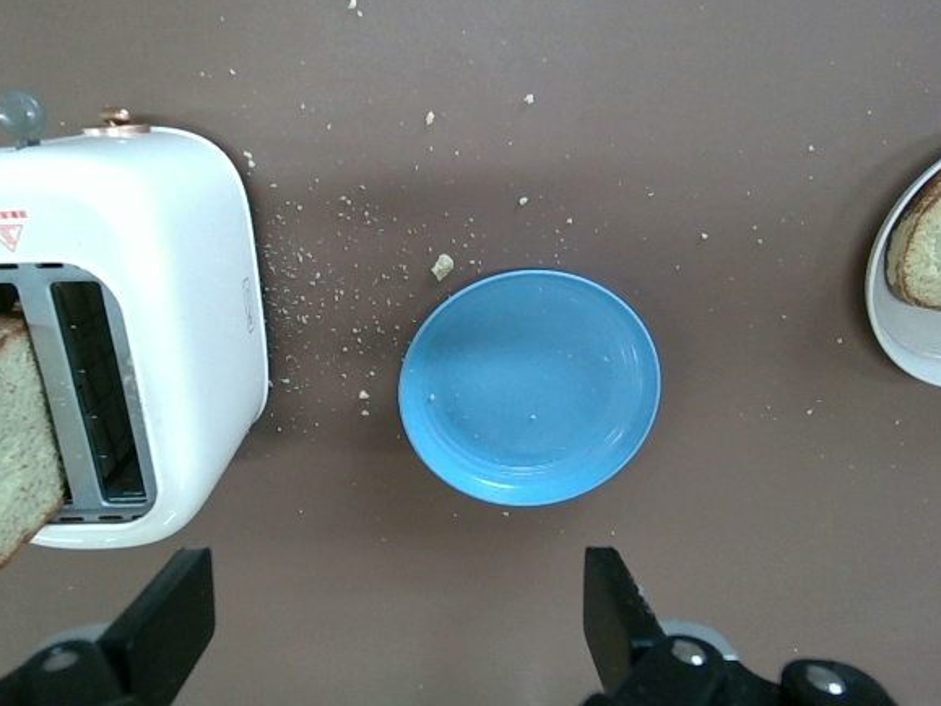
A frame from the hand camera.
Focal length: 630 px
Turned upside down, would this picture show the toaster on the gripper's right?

Yes

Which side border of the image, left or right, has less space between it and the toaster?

Left

